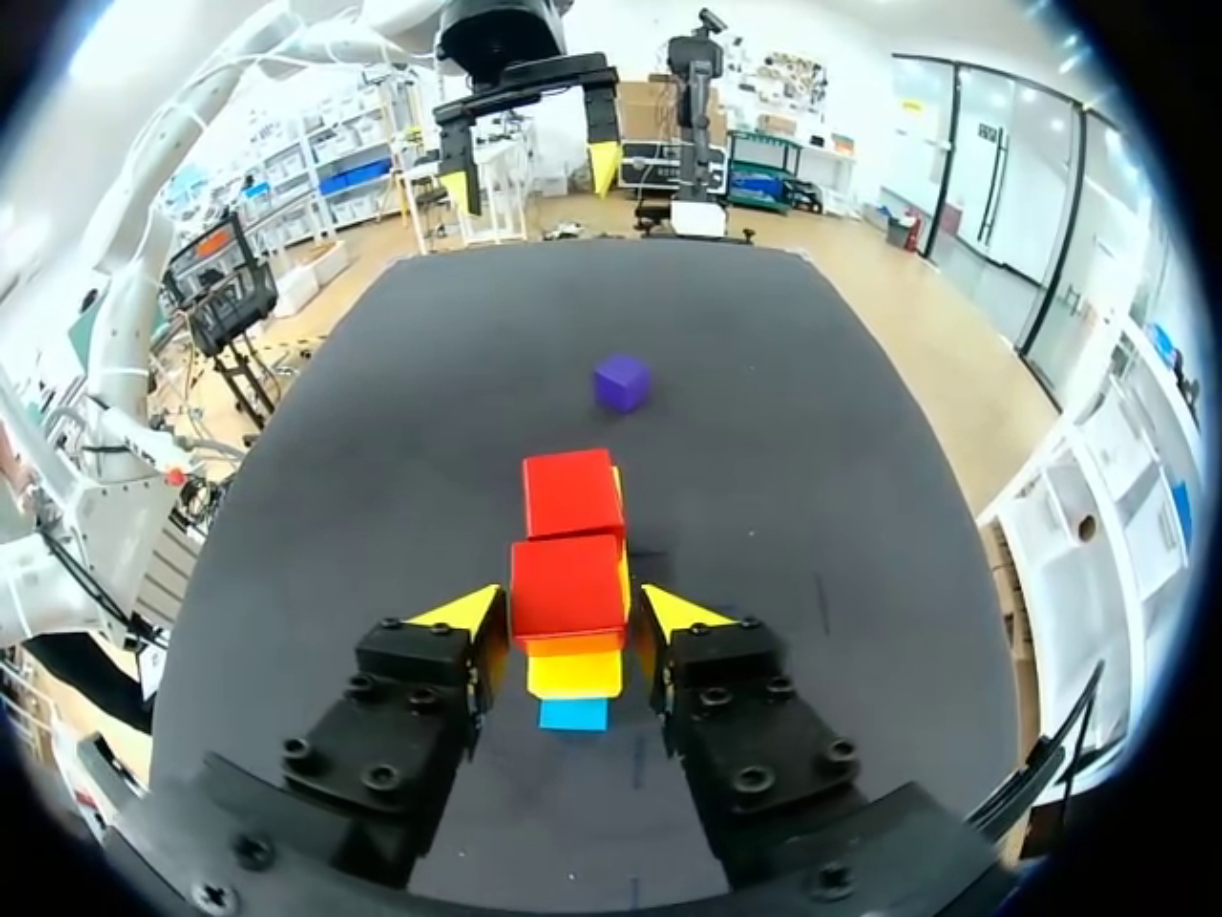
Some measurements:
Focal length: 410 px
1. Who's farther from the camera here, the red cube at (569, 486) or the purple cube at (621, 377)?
the purple cube
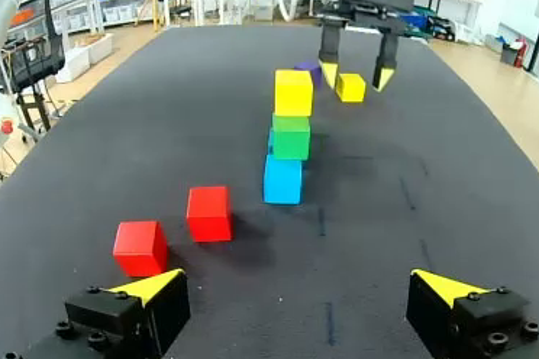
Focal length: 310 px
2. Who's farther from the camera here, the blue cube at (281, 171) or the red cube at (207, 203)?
the blue cube
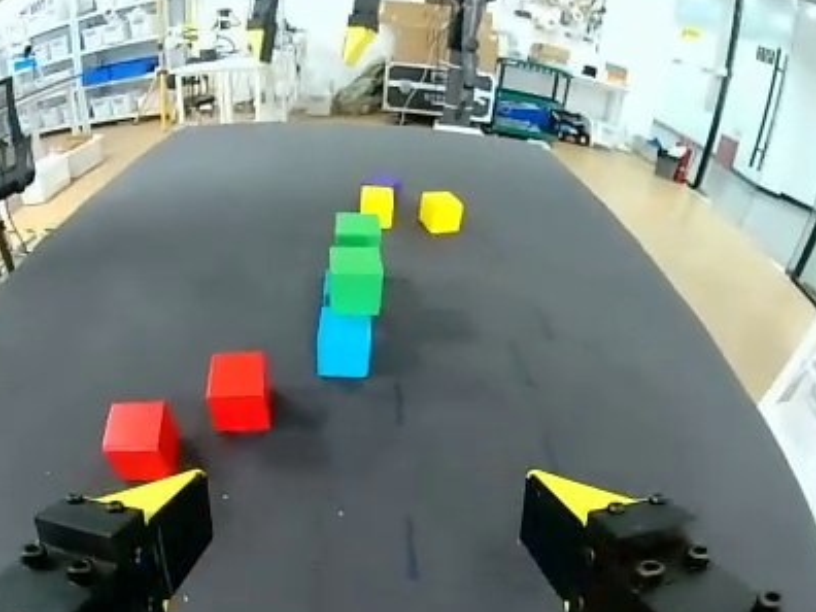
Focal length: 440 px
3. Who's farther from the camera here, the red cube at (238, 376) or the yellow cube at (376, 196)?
the yellow cube
